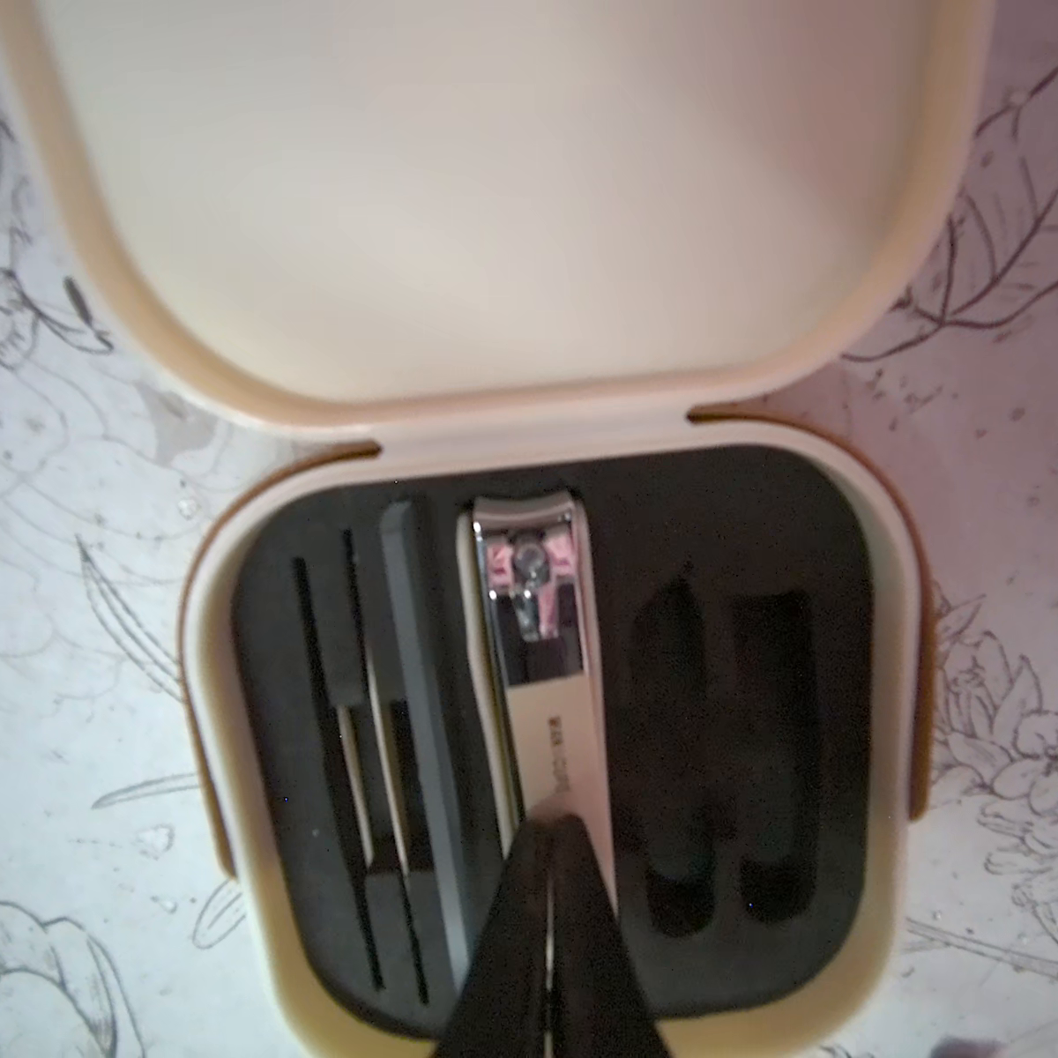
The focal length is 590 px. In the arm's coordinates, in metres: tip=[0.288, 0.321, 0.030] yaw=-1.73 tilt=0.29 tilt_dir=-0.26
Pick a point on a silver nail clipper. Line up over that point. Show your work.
Silver nail clipper: at (540, 641)
Where the gripper would land: (552, 787)
Gap right in the image ≈ -0.003 m
Gap up in the image ≈ 0.035 m
Image right, in the arm's axes = (cos(yaw), sin(yaw)) = (cos(-1.73), sin(-1.73)) = (-0.159, -0.987)
Image up, in the arm's axes = (-sin(yaw), cos(yaw)) = (0.987, -0.159)
Move = gap right × image right + gap up × image up = -0.003 × (-0.159, -0.987) + 0.035 × (0.987, -0.159) = (0.035, -0.003) m
New position = tip + move = (0.288, 0.321) + (0.035, -0.003) = (0.323, 0.318) m
Distance to move = √(0.035² + (-0.003)²) = 0.035 m
Lined up already (within 0.02 m)? 0.035 ≥ 0.02, so no
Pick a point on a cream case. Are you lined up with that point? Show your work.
Cream case: at (892, 641)
Where the gripper would land: (552, 787)
Gap right in the image ≈ 0.051 m
Gap up in the image ≈ 0.035 m
Image right, in the arm's axes = (cos(yaw), sin(yaw)) = (cos(-1.73), sin(-1.73)) = (-0.159, -0.987)
Image up, in the arm's axes = (-sin(yaw), cos(yaw)) = (0.987, -0.159)
Move = gap right × image right + gap up × image up = 0.051 × (-0.159, -0.987) + 0.035 × (0.987, -0.159) = (0.026, -0.056) m
New position = tip + move = (0.288, 0.321) + (0.026, -0.056) = (0.314, 0.265) m
Distance to move = √(0.026² + (-0.056)²) = 0.062 m
Lined up (within 0.02 m)? 0.062 ≥ 0.02, so no
